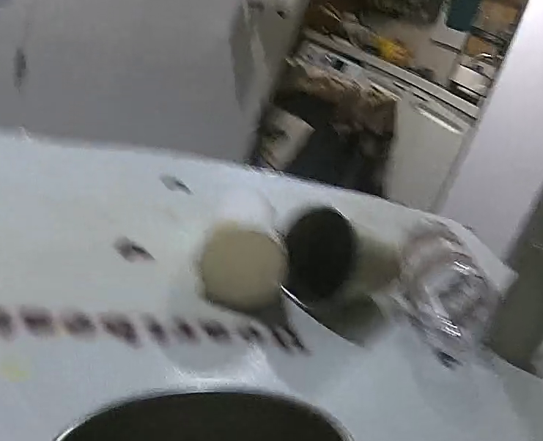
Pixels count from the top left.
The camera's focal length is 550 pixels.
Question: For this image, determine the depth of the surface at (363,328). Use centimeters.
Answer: That's 43.2 cm.

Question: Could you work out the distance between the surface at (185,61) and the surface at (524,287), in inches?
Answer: Approximately 35.7 in.

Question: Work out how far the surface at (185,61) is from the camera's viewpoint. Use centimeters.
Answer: I'd estimate 117.0 cm.

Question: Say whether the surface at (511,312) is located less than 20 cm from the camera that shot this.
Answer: No

